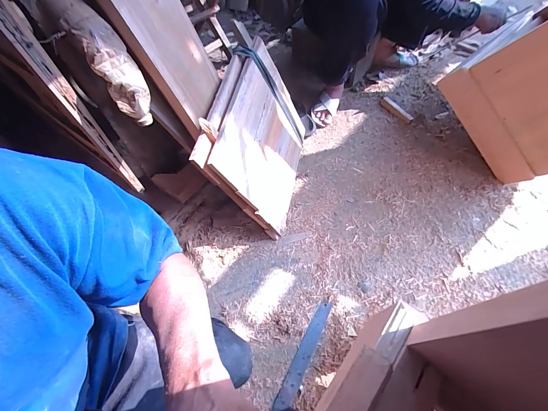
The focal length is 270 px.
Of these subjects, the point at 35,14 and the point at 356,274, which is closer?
the point at 35,14

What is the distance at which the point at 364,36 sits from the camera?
861mm

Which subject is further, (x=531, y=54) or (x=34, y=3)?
(x=531, y=54)

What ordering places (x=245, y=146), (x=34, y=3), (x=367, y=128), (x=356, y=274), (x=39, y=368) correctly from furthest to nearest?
(x=367, y=128) > (x=356, y=274) > (x=245, y=146) > (x=34, y=3) > (x=39, y=368)

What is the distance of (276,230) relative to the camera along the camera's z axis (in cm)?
79.7

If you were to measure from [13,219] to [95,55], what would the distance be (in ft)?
1.270

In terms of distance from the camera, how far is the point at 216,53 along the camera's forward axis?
163.2cm

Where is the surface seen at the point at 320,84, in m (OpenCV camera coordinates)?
(0.206, -0.531, 1.167)

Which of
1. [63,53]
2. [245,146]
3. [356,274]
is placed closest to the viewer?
[63,53]

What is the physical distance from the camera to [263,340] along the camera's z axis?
708 millimetres

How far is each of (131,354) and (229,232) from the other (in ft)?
1.437

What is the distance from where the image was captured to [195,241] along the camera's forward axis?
0.823 metres

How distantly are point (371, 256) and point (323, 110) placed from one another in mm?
623

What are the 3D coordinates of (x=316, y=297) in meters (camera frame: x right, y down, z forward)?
(0.122, 0.264, 0.768)

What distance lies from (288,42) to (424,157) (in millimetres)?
1001

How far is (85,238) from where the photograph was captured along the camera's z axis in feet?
0.822

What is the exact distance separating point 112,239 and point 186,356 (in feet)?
0.473

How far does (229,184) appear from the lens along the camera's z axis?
0.610 meters

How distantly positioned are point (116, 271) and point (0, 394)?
0.121 metres

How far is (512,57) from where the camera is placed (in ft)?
2.368

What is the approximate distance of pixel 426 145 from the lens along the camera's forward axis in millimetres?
1051

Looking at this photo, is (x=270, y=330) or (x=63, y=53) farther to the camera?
(x=270, y=330)

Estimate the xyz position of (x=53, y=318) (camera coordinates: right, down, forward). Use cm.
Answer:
(-20.3, 10.4, 24.1)
